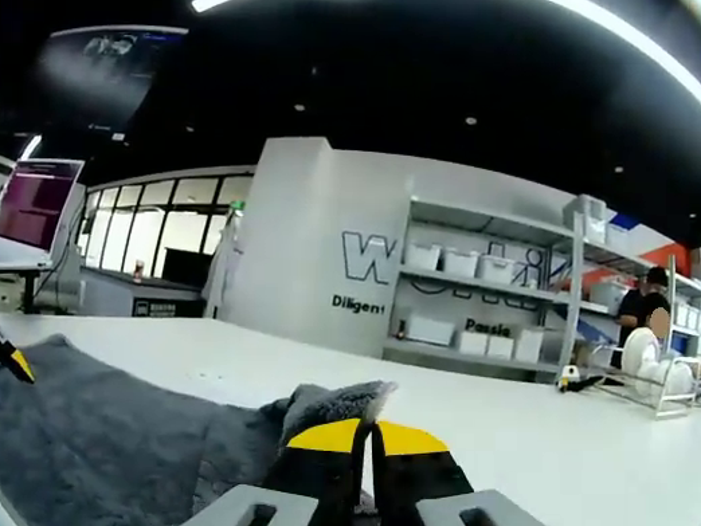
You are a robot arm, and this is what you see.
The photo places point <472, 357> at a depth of 197 cm.
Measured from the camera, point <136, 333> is 56 cm away.
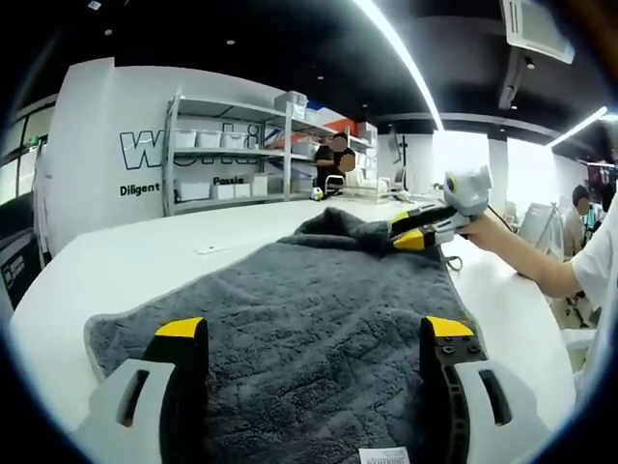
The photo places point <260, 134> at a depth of 289 cm.
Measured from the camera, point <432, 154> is 532 cm away.
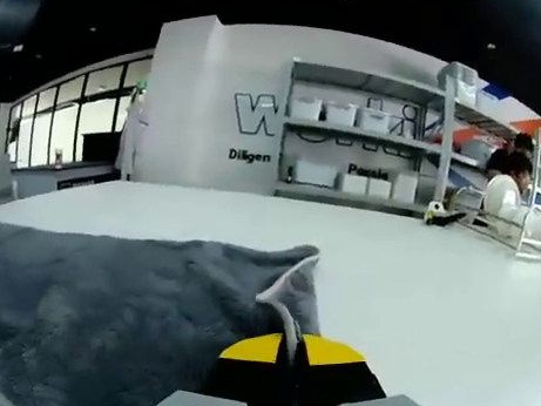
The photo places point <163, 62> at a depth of 240 cm.
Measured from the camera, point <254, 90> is 258 cm away.
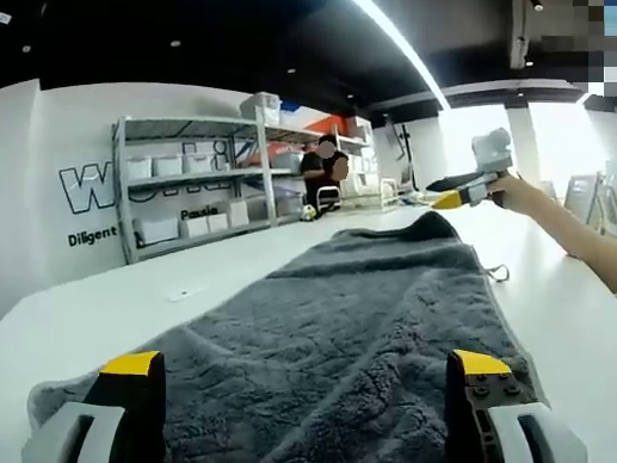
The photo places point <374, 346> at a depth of 17 cm.
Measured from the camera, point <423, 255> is 35 cm away.
